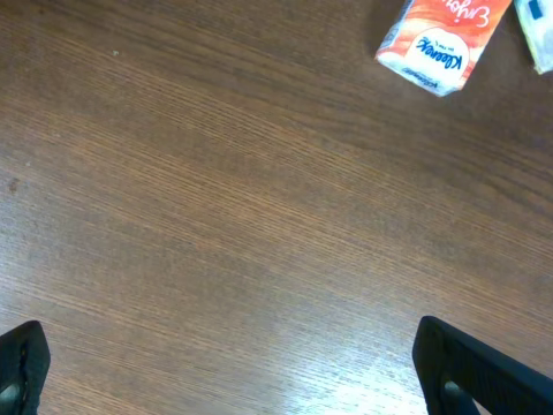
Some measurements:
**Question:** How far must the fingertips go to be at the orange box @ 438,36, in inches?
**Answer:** 9.0 inches away.

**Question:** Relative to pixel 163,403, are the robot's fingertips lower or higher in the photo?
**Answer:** The robot's fingertips are higher in the photo.

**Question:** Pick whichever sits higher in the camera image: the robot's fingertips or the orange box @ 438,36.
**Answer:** The orange box @ 438,36 is higher in the camera image.

